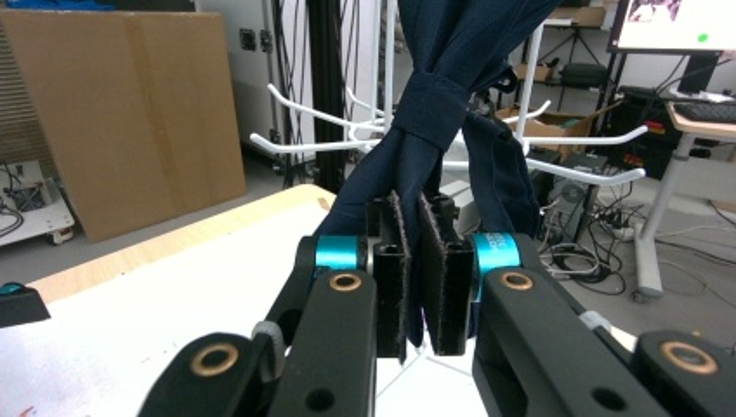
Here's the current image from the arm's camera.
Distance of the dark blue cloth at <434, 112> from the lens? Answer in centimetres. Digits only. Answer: 9.0
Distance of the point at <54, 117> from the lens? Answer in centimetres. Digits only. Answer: 144.2
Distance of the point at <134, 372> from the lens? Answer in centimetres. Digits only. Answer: 31.3
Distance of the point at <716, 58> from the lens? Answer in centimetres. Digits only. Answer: 128.2
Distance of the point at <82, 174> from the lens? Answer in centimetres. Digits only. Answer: 157.3
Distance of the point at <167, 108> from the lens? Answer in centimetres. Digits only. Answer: 169.9
